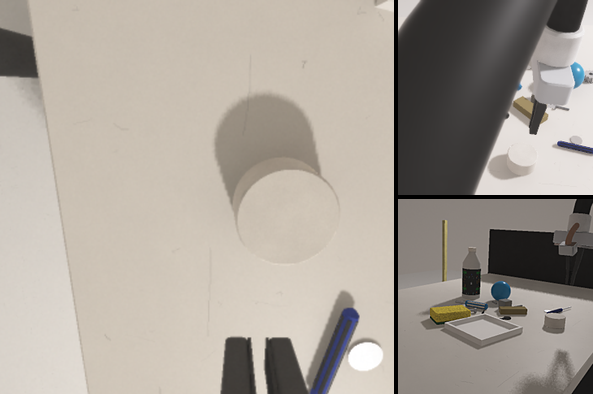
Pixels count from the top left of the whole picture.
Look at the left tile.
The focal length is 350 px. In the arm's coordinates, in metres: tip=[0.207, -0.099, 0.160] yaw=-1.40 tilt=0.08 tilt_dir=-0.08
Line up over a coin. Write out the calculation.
Coin: at (365, 355)
Where the gripper would land: (238, 232)
Gap right in the picture ≈ 0.093 m
Gap up in the picture ≈ -0.106 m
Picture right, in the arm's axes = (cos(yaw), sin(yaw)) = (cos(-1.40), sin(-1.40)) = (0.170, -0.985)
Picture up, in the arm's axes = (-sin(yaw), cos(yaw)) = (0.985, 0.170)
Move = gap right * picture right + gap up * picture up = 0.093 * (0.170, -0.985) + (-0.106) * (0.985, 0.170) = (-0.089, -0.110) m
Goal = tip + move = (0.207, -0.099) + (-0.089, -0.110) = (0.118, -0.209) m
Distance to move = sqrt((-0.089)^2 + (-0.110)^2) = 0.141 m
Already lined up (within 0.02 m)? 0.141 >= 0.02, so no
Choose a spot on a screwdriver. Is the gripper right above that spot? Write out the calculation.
Screwdriver: at (334, 355)
Where the gripper would land: (238, 232)
Gap right in the picture ≈ 0.067 m
Gap up in the picture ≈ -0.098 m
Picture right, in the arm's axes = (cos(yaw), sin(yaw)) = (cos(-1.40), sin(-1.40)) = (0.170, -0.985)
Picture up, in the arm's axes = (-sin(yaw), cos(yaw)) = (0.985, 0.170)
Move = gap right * picture right + gap up * picture up = 0.067 * (0.170, -0.985) + (-0.098) * (0.985, 0.170) = (-0.085, -0.083) m
Goal = tip + move = (0.207, -0.099) + (-0.085, -0.083) = (0.122, -0.182) m
Distance to move = sqrt((-0.085)^2 + (-0.083)^2) = 0.119 m
Lined up (within 0.02 m)? 0.119 >= 0.02, so no
